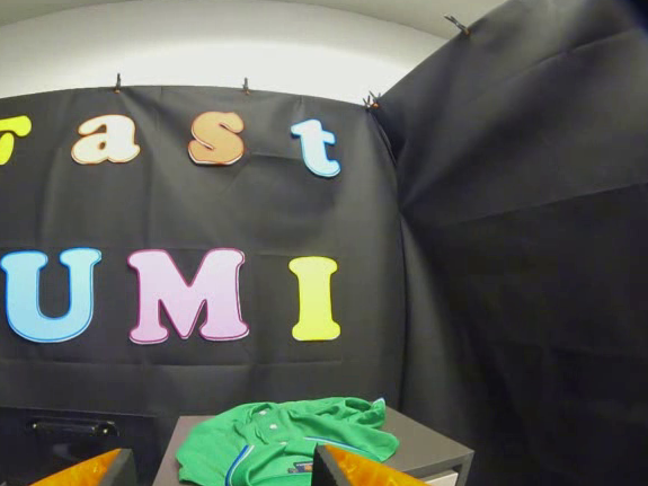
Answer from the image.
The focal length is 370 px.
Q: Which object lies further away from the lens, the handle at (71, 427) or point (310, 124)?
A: Point (310, 124)
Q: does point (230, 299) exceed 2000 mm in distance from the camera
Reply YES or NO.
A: NO
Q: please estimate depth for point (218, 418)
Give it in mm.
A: 465 mm
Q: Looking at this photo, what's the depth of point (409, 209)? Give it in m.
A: 1.235 m
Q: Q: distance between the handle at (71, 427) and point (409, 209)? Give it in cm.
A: 117.9 cm
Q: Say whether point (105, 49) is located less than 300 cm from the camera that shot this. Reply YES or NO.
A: YES
